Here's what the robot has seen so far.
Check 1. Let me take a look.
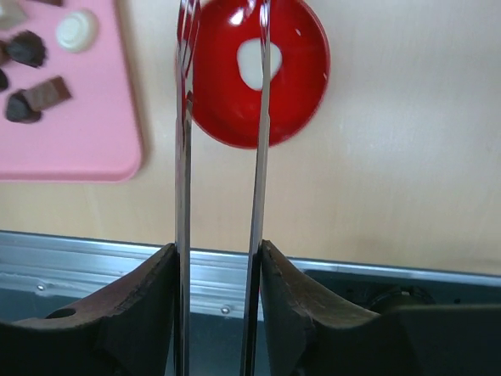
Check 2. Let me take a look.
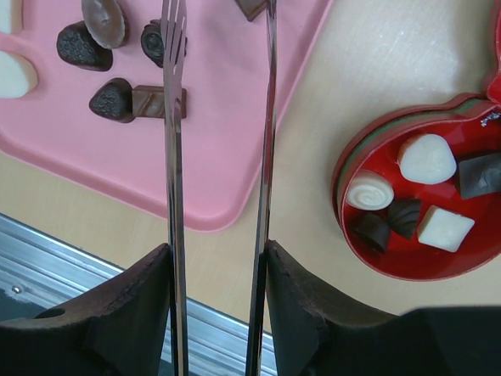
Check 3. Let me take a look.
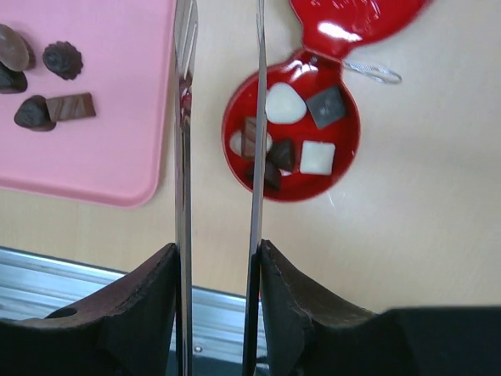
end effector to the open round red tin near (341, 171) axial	117 mm
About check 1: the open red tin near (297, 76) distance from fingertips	163 mm
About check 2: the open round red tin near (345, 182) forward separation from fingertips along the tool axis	66 mm
